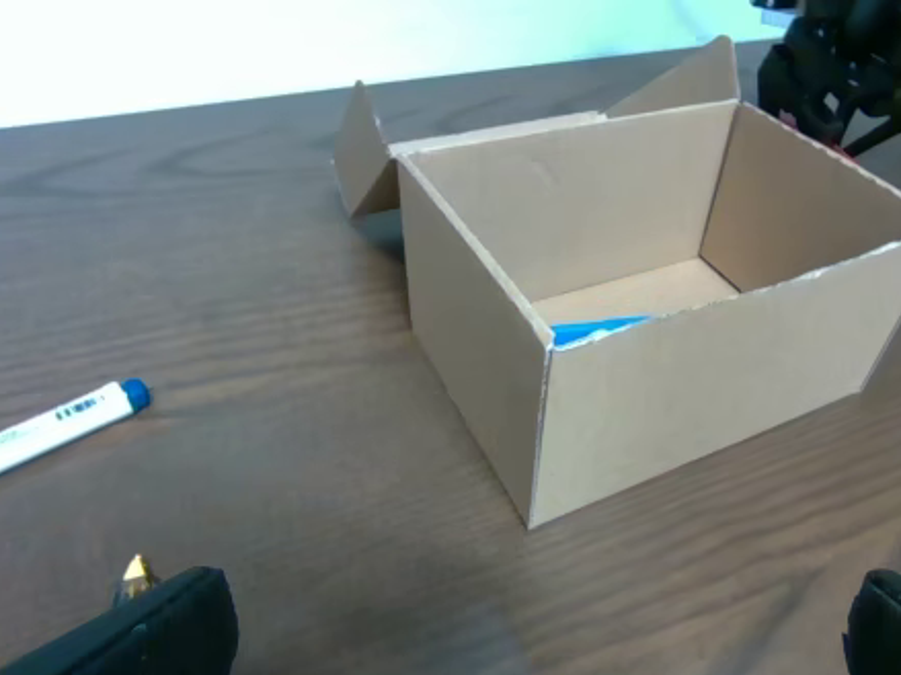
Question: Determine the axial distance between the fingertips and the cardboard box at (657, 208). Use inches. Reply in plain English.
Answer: Around 12.2 inches forward.

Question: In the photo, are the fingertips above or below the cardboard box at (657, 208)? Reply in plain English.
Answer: The fingertips appear below the cardboard box at (657, 208) in the photo.

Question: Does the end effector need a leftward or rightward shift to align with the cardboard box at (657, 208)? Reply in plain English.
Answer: Right, that's it.

